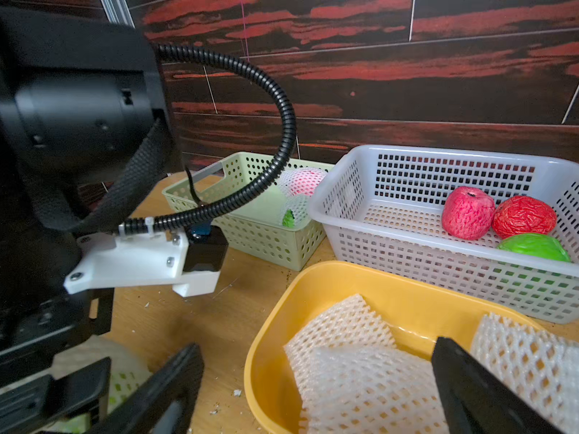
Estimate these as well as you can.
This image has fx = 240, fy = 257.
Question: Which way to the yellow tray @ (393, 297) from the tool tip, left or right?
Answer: right

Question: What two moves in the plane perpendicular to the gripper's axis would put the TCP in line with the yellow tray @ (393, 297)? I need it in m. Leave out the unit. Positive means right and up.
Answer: [0.091, -0.117]

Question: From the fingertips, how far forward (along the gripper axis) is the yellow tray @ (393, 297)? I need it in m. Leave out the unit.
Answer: 0.150

